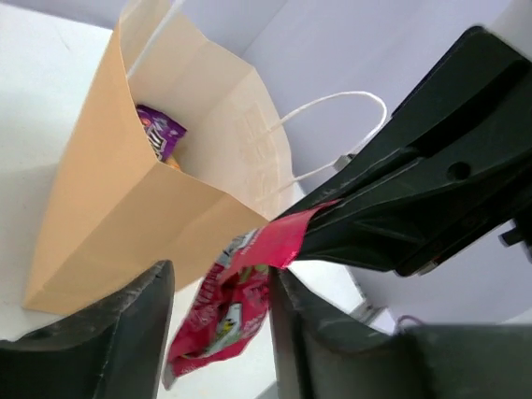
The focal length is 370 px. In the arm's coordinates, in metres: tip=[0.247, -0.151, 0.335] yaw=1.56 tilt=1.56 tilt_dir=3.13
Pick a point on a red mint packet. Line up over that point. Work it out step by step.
Red mint packet: pixel (225, 317)
Going straight down, the gripper lands at: (219, 269)
Gap right in the image ≈ 0.010 m
Gap up in the image ≈ -0.015 m
Image right, in the arm's axes = (cos(yaw), sin(yaw)) = (cos(1.56), sin(1.56)) = (0.011, 1.000)
Image up, in the arm's axes = (-sin(yaw), cos(yaw)) = (-1.000, 0.011)
Move = gap right · image right + gap up · image up = 0.010 · (0.011, 1.000) + (-0.015) · (-1.000, 0.011) = (0.015, 0.010) m
Goal = tip + move = (0.247, -0.151) + (0.015, 0.010) = (0.262, -0.141) m
Distance to move = √(0.015² + 0.010²) = 0.018 m
Lined up before moving (within 0.02 m)? 0.018 < 0.02, so yes
